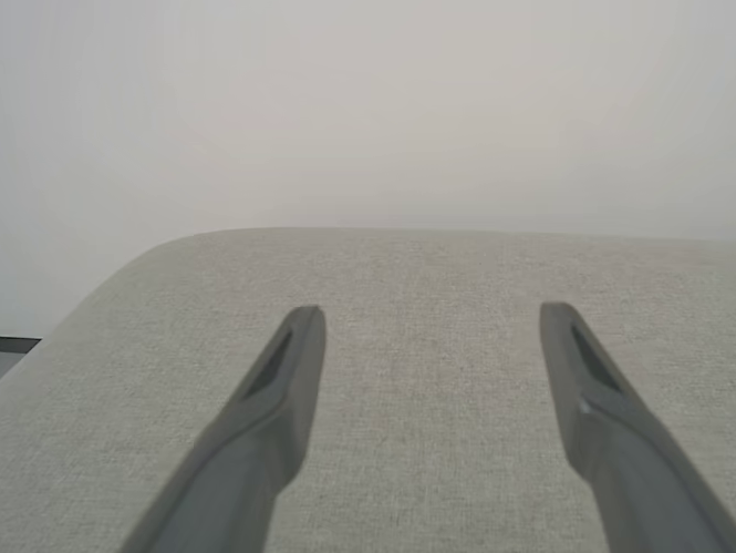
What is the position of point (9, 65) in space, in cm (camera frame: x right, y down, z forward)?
(-45.2, -26.7, 71.3)

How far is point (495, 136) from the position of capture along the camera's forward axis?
64.2 cm

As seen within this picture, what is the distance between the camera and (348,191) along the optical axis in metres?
0.725

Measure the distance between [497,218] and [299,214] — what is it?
27.0 centimetres

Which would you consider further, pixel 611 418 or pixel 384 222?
pixel 384 222

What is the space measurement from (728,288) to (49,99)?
0.797 meters

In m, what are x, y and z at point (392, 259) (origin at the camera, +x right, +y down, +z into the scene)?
(0.019, -0.014, 0.438)

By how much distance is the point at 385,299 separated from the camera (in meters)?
0.386

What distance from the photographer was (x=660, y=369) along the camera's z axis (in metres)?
0.293

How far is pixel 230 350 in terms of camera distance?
35.8 cm

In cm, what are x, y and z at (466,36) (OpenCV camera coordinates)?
(10.8, -27.1, 58.3)

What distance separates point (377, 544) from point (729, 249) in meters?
0.359

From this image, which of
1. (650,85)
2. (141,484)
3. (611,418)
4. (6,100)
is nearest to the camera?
(611,418)

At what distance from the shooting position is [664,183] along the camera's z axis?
0.632 metres

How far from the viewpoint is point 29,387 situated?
367 millimetres

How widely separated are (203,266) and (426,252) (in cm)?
18.4

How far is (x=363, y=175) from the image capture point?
0.707m

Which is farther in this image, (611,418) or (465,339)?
(465,339)

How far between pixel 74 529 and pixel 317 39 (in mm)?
527

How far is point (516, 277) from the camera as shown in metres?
0.390

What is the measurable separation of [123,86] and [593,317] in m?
0.636

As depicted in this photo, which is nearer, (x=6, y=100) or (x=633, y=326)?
(x=633, y=326)

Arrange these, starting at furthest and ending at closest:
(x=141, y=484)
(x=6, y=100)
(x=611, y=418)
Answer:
(x=6, y=100) > (x=141, y=484) > (x=611, y=418)
